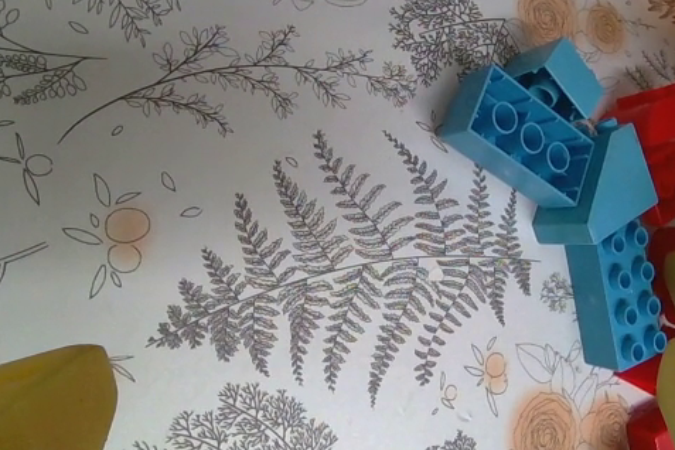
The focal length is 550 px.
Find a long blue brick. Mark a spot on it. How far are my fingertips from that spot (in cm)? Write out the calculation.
Where the fingertips would meet: pixel (386, 366), depth: about 9.4 cm
Long blue brick: pixel (498, 125), depth: about 22.8 cm
Ahead = object depth - fingertip depth = 22.8 - 9.4 = 13.4 cm
Right of the fingertips: about 4.9 cm
Down from the fingertips: about -5.1 cm
Straight-line distance = sqrt(ahead^2 + right^2 + down^2) = sqrt(13.4^2 + 4.9^2 + (-5.1)^2) = 15.2 cm
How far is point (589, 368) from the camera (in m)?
0.257
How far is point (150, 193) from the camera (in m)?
0.175
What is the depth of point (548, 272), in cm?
25.2
